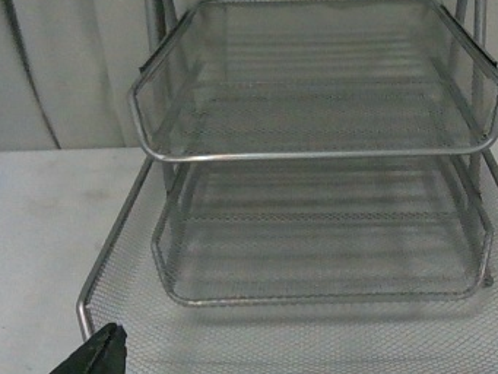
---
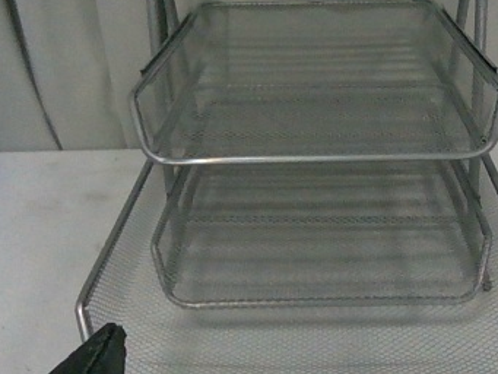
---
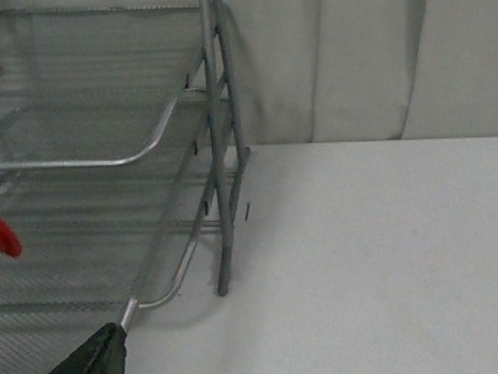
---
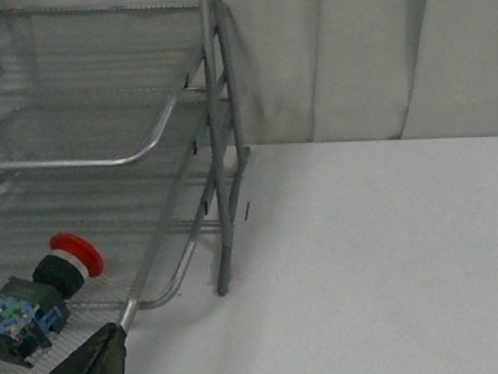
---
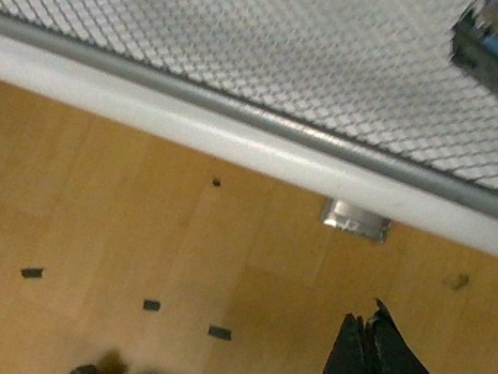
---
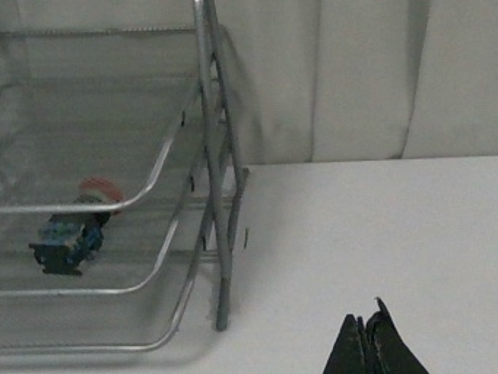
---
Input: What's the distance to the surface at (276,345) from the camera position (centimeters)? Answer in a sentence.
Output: The surface at (276,345) sits about 48.7 centimetres away.
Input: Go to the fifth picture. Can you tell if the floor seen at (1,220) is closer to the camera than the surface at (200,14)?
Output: no
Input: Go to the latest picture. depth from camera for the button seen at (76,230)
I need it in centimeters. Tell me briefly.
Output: 44.0 centimetres from the camera.
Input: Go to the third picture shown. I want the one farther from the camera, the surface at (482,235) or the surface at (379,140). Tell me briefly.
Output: Looks like the surface at (379,140).
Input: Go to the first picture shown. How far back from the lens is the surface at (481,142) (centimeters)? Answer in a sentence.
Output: It's roughly 38.2 centimetres from the lens.
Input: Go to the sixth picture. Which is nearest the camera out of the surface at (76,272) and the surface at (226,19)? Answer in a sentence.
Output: The surface at (76,272) is in front.
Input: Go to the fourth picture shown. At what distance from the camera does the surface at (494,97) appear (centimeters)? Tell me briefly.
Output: Estimated at 70.3 centimetres.
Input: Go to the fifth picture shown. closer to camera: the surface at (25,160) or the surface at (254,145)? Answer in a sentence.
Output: The surface at (254,145) is nearer the lens.
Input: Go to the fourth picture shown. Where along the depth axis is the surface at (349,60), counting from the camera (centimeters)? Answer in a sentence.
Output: That's 67.3 centimetres.
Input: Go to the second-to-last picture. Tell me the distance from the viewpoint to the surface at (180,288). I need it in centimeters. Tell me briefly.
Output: Close to 97.2 centimetres.
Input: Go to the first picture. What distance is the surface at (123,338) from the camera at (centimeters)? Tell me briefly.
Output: Close to 9.8 centimetres.
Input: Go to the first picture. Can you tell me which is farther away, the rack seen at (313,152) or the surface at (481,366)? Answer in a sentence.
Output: The rack seen at (313,152) is the more distant one.
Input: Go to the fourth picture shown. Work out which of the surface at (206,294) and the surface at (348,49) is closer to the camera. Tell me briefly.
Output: the surface at (206,294)
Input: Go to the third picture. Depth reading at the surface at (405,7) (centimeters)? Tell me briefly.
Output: Approximately 63.6 centimetres.
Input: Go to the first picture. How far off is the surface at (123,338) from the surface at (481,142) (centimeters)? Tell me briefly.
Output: Around 33.9 centimetres, point to point.
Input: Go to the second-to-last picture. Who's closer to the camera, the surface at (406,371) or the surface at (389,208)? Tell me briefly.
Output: Closer: the surface at (406,371)
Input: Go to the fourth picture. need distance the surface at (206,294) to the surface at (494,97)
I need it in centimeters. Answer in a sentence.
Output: The distance is about 44.0 centimetres.
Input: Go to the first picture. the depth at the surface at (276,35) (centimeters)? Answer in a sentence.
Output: The depth is 67.1 centimetres.
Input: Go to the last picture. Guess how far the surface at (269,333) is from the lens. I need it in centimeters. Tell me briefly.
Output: Around 49.9 centimetres.
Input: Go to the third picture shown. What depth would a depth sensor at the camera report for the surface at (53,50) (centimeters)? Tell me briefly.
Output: Around 69.7 centimetres.
